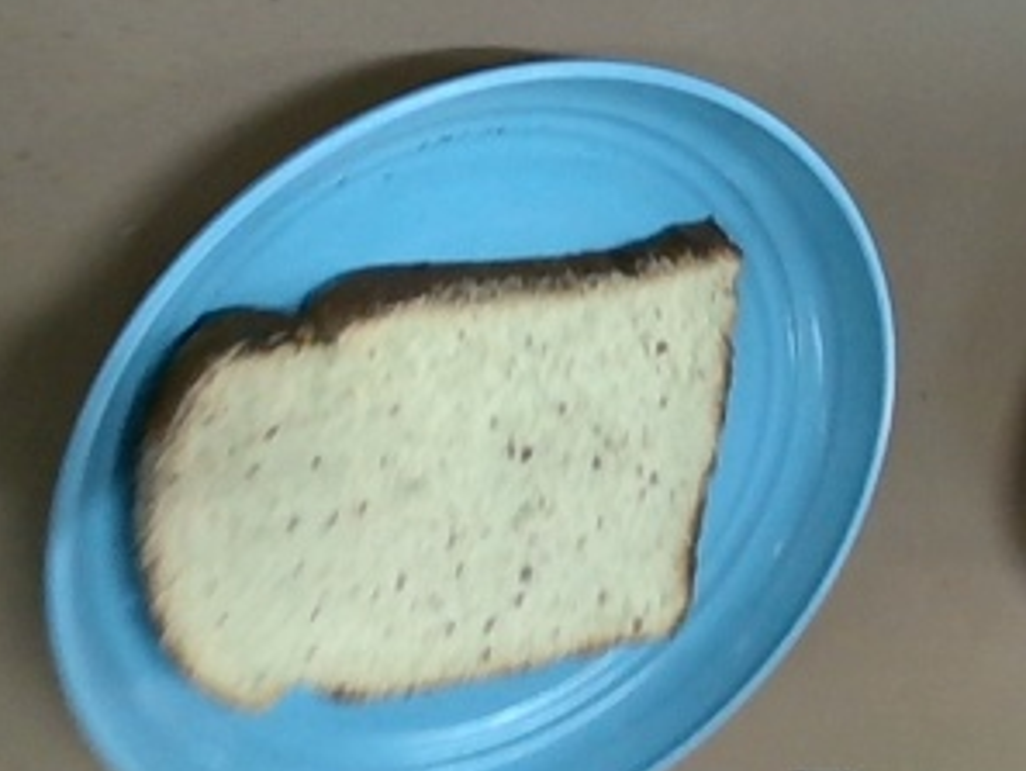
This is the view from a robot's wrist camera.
Gust hitting the blue plate at 803,326 on its outward-facing side: would it move left or right in the photo? Answer: left
If the blue plate at 803,326 were slid sideways to the farther side edge of the photo, which edge would it reach, left or right? Answer: left
